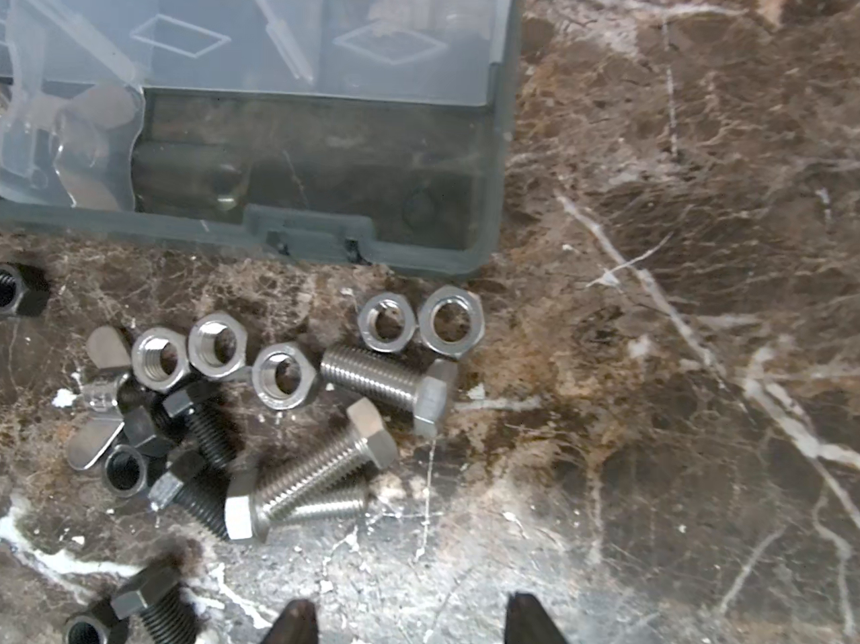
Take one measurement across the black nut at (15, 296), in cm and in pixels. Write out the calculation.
Actual span ≈ 2.0 cm
Edges: (14, 315), (17, 264)
Span in pixels = √((17 − 14)² + (315 − 264)²) = 51 px
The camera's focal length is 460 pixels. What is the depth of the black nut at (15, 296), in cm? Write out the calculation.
Depth = focal length × actual span ÷ span in pixels = 460 × 2.0 ÷ 51 = 18.0 cm
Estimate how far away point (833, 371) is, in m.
0.160
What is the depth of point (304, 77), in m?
0.169
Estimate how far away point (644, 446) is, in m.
0.167
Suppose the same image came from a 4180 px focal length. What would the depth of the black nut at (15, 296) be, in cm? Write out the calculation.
Depth = focal length × actual span ÷ span in pixels = 4180 × 2.0 ÷ 51 = 163.9 cm
